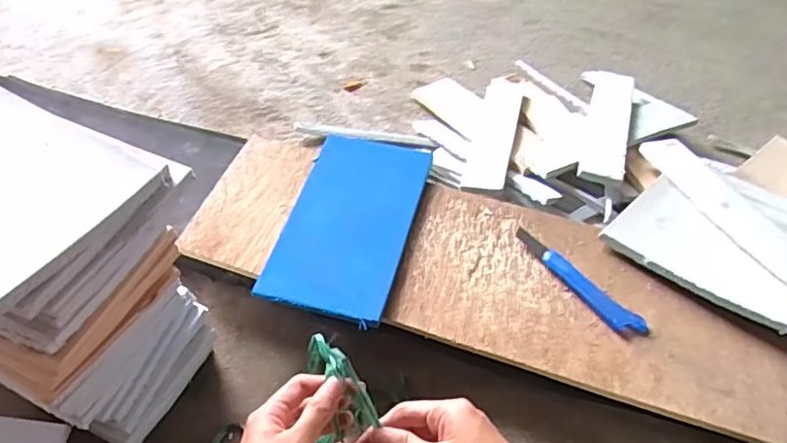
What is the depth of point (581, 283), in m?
0.65
